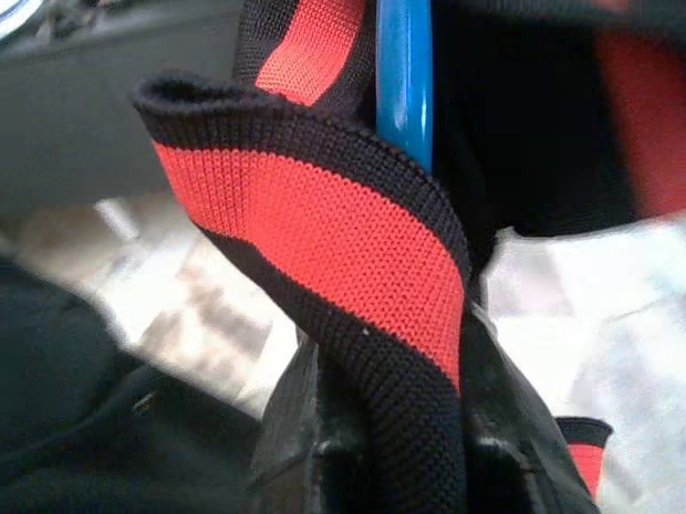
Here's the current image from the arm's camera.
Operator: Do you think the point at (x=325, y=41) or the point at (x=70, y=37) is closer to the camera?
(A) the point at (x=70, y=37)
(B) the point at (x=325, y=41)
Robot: B
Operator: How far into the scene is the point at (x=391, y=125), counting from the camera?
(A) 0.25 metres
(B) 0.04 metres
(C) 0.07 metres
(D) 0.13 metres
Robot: C
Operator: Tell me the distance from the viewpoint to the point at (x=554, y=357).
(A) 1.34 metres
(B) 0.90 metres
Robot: B
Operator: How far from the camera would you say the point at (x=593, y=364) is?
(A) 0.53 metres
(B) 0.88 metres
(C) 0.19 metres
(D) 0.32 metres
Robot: B
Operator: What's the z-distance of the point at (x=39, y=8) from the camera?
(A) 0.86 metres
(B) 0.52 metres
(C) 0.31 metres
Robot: A
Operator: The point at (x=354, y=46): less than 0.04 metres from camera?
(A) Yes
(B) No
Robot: B
